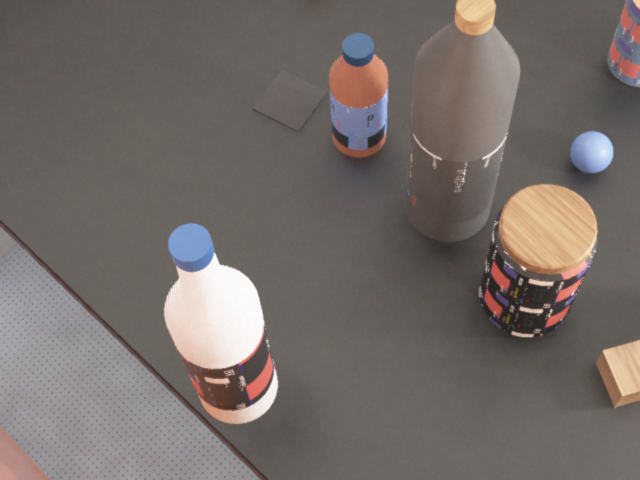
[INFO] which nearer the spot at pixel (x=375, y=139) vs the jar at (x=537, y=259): the jar at (x=537, y=259)
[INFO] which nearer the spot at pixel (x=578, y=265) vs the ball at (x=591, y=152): the spot at pixel (x=578, y=265)
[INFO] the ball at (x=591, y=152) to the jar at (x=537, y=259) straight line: 226 millimeters
